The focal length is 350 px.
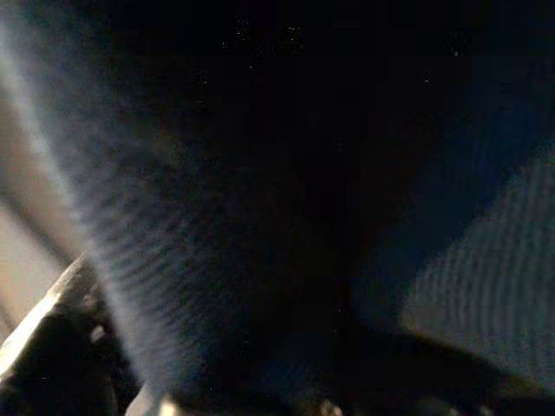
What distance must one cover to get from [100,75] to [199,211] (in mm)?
25

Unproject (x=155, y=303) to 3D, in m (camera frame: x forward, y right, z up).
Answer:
(0.059, -0.023, -0.019)

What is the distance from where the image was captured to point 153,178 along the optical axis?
54 mm

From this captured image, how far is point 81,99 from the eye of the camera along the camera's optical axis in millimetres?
49

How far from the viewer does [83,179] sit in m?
0.05

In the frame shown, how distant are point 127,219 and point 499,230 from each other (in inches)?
2.52

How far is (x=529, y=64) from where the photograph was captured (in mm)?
56

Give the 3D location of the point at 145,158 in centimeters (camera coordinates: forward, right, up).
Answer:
(5.3, -2.2, 0.6)

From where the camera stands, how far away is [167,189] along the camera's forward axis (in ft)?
0.18

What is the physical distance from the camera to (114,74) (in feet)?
0.16

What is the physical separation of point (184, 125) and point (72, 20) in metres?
0.02

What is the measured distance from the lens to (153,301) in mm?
59

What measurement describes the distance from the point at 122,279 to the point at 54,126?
1.07 inches

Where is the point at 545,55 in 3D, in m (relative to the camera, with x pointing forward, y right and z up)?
(0.054, 0.042, 0.022)

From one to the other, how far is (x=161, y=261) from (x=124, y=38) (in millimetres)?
35

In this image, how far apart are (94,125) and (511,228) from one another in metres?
0.07

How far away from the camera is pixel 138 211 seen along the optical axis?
55 mm

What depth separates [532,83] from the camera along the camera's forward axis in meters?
0.06
